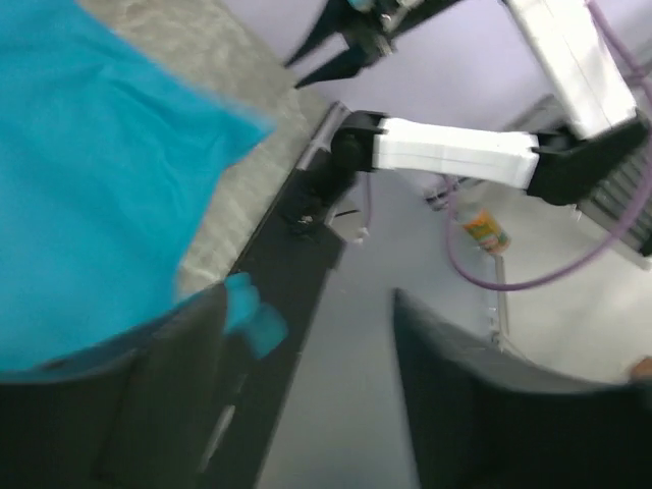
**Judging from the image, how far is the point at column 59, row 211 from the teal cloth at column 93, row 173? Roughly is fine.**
about 5 centimetres

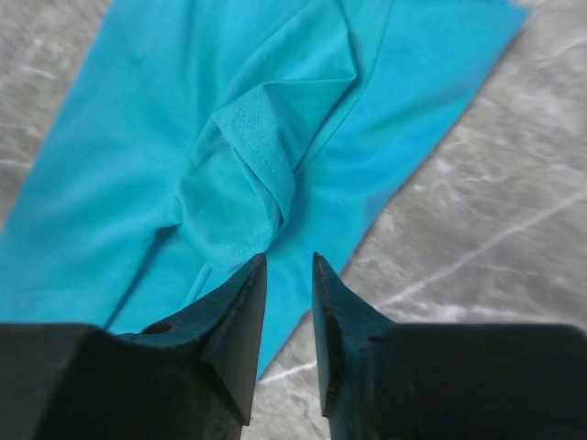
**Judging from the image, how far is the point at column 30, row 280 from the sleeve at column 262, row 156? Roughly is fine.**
about 23 centimetres

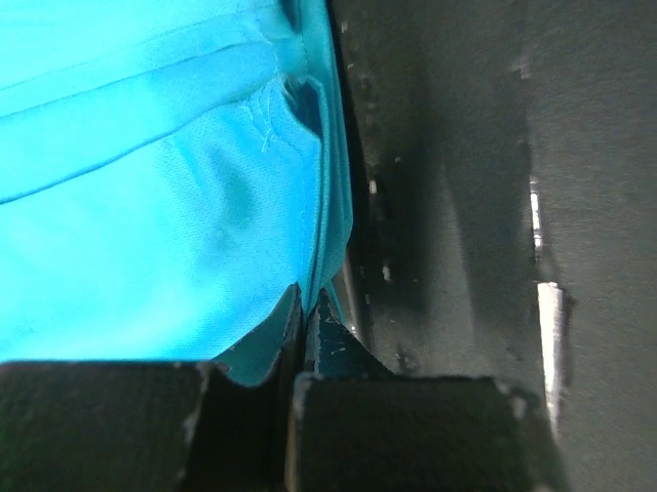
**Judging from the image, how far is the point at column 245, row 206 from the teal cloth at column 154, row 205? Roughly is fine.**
about 4 centimetres

